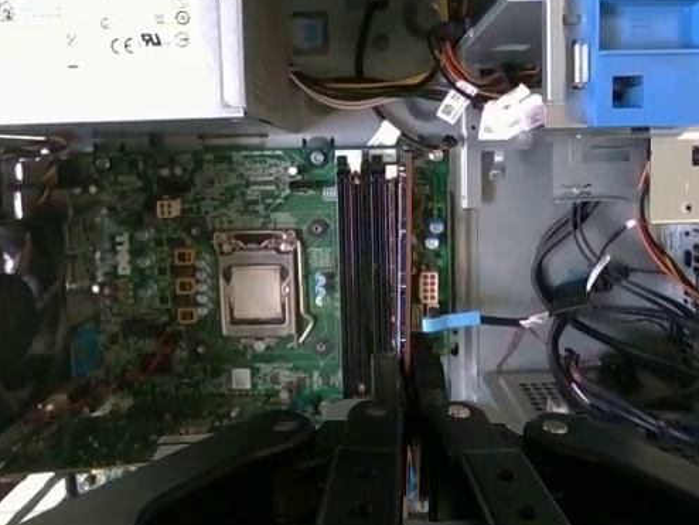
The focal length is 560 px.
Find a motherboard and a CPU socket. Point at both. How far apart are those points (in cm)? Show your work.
Motherboard: at (227, 266), depth ≈ 34.2 cm
CPU socket: at (258, 262), depth ≈ 34.3 cm
Difference in the image plane ≈ 1.9 cm
Depth difference = 34.3 - 34.2 = 0.1 cm
Distance = √(difference in the image plane² + depth difference²) = √(1.9² + 0.1²) = 1.9 cm
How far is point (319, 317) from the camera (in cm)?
35.1
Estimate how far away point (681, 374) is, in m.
0.32
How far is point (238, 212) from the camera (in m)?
0.34
